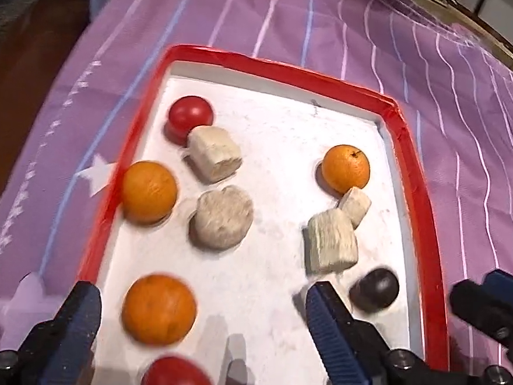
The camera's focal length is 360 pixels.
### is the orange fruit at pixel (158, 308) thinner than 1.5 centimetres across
No.

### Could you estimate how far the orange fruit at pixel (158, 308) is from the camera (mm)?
158

